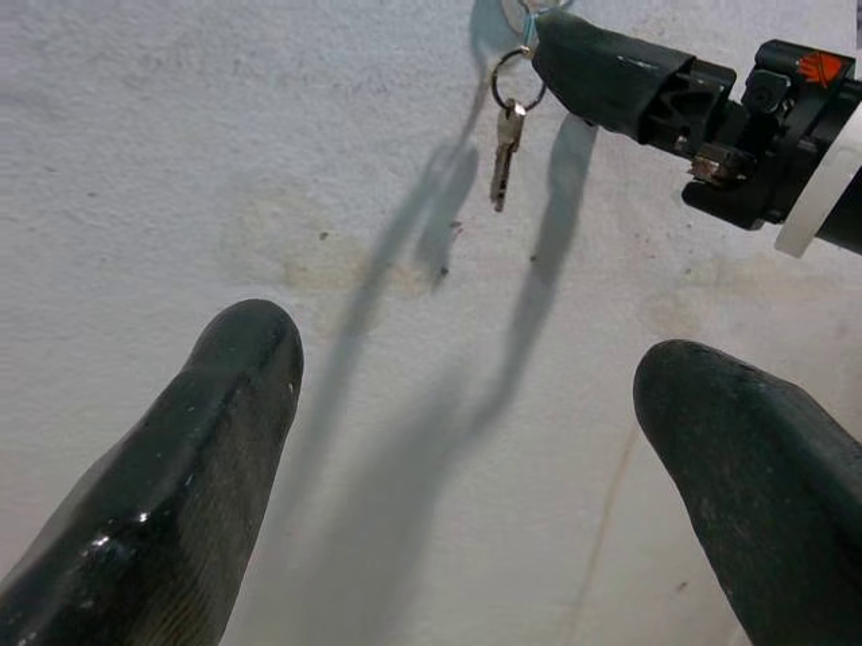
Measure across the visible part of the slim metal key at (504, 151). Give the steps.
True size ≈ 4.8 cm
Edges: (493, 202), (515, 101)
Apparent size = √((515 - 493)² + (202 - 101)²) = 103 px
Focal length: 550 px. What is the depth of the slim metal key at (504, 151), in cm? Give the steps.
Depth = focal length · true size / apparent size = 550 · 4.8 / 103 = 25.6 cm
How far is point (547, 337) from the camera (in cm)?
33.2
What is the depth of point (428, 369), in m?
0.314
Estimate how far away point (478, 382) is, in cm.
33.1
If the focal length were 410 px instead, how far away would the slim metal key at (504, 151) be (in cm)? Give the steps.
Depth = focal length · true size / apparent size = 410 · 4.8 / 103 = 19.1 cm
